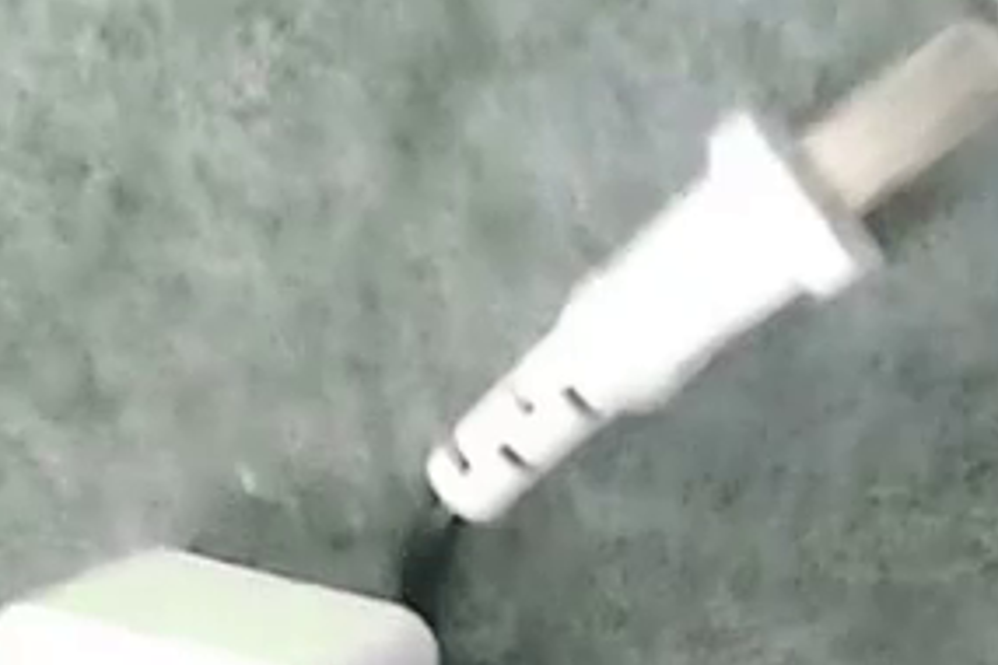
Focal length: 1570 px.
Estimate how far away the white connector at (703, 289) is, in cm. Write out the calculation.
True size ≈ 5.3 cm
Opposite edges: (474, 519), (967, 26)
Size in the image = √((967 − 474)² + (519 − 26)²) = 697 px
Depth = focal length × true size / size in the image = 1570 × 5.3 / 697 = 11.9 cm
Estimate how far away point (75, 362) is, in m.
0.136
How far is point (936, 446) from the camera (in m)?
0.130
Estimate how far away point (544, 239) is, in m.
0.131
